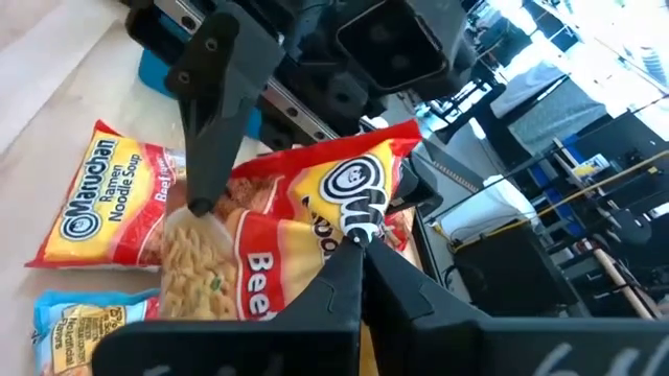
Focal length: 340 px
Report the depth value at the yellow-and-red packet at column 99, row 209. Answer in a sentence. The yellow-and-red packet at column 99, row 209 has a depth from the camera of 24.0 centimeters.
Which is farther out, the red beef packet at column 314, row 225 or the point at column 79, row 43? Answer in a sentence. Of the red beef packet at column 314, row 225 and the point at column 79, row 43, the one farther from the camera is the point at column 79, row 43.
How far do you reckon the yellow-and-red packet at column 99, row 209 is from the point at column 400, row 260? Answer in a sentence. Going straight from the yellow-and-red packet at column 99, row 209 to the point at column 400, row 260 covers 24.0 centimeters.
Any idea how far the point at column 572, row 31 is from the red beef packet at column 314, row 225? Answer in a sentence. The straight-line distance between the point at column 572, row 31 and the red beef packet at column 314, row 225 is 596.7 centimeters.
